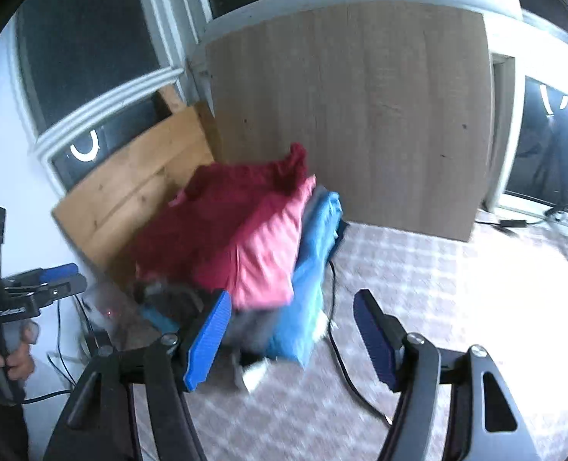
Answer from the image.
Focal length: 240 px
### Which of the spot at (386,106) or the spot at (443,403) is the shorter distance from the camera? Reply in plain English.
The spot at (443,403), it seems.

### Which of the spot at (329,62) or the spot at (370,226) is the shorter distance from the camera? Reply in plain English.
The spot at (329,62), it seems.

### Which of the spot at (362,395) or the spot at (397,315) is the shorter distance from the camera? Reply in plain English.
The spot at (362,395), it seems.

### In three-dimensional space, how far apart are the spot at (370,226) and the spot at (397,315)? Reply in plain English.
I'd say 18.7 centimeters.

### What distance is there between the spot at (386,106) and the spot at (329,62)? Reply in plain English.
Straight line: 12.6 centimeters.

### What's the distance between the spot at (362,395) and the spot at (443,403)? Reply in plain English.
Just about 11.2 centimeters.

